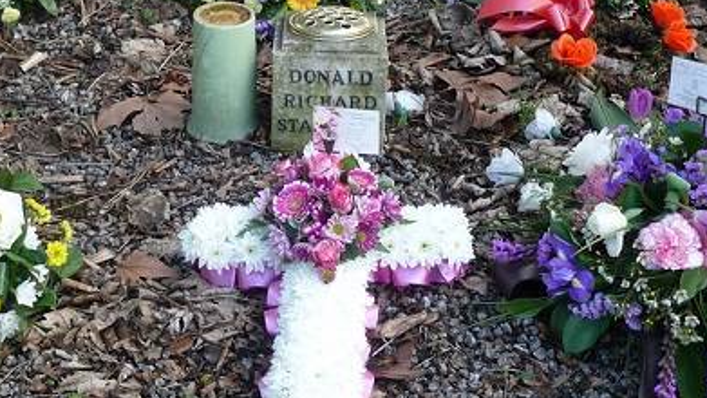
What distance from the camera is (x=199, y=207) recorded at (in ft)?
11.0

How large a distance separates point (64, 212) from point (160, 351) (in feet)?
2.12

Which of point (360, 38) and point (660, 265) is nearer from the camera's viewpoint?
point (660, 265)

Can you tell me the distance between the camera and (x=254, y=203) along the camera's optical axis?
10.2 ft

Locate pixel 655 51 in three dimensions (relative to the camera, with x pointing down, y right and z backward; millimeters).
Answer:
(-494, 1012, -4106)

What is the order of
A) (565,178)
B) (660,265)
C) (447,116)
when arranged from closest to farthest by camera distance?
(660,265)
(565,178)
(447,116)

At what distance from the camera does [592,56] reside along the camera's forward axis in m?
3.94

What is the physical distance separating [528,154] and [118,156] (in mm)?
1219

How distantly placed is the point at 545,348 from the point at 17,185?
1382 millimetres

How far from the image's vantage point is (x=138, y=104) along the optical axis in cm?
376

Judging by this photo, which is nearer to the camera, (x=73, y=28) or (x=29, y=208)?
(x=29, y=208)

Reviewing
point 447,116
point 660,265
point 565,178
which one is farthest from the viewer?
point 447,116

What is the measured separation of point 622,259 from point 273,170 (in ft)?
3.27

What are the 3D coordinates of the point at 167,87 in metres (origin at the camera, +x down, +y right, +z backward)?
(-0.36, -0.60, -3.87)

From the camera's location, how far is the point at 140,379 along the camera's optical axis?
9.25 ft

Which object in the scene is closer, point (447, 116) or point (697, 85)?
point (697, 85)

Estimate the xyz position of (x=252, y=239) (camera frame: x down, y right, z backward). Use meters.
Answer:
(0.10, -0.26, -3.03)

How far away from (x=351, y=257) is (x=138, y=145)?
0.99 m

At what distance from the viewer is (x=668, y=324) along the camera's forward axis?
2708 mm

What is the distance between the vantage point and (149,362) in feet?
9.42

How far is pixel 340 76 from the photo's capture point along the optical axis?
3.43m

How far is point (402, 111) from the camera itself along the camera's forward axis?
3710 mm

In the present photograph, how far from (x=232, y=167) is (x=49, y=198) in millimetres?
532
